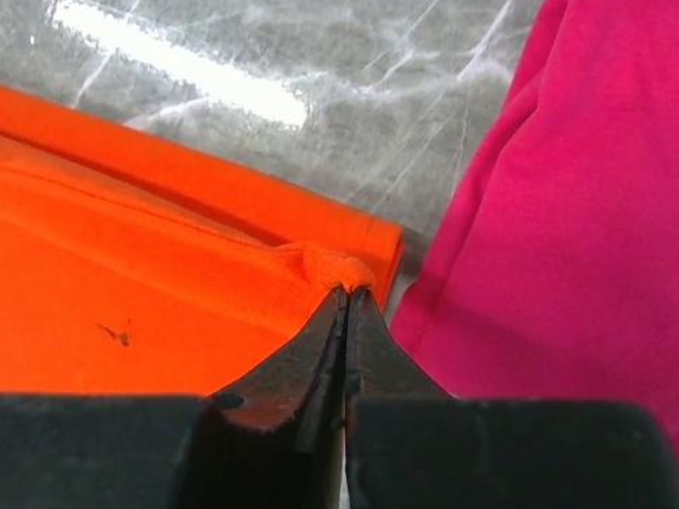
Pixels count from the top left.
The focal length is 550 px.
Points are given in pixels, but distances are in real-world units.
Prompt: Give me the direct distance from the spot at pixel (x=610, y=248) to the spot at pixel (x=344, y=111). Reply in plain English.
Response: I get 4.1 inches.

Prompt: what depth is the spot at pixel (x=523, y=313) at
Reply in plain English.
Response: I'd say 6.9 inches.

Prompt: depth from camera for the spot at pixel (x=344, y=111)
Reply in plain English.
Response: Around 8.1 inches.

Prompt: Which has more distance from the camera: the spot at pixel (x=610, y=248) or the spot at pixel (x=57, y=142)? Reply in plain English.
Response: The spot at pixel (x=57, y=142) is more distant.

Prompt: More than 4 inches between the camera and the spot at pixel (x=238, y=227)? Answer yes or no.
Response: Yes

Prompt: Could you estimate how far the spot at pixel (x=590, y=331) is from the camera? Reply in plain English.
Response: The depth is 6.7 inches.

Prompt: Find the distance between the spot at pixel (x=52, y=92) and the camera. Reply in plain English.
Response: The spot at pixel (x=52, y=92) sits about 8.7 inches away.

